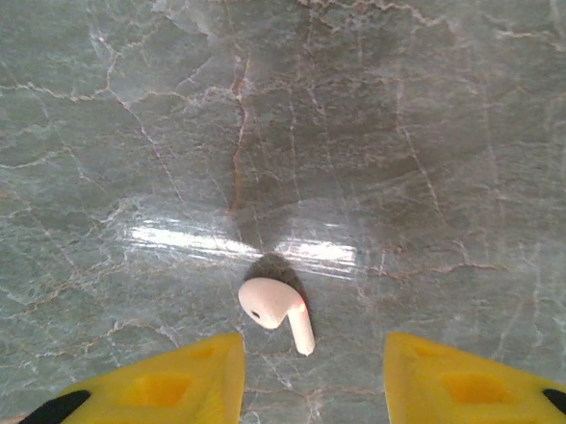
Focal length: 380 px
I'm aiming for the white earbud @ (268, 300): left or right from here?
Left, as far as I can tell.

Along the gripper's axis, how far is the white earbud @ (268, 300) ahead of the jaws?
19 mm from the fingertips.

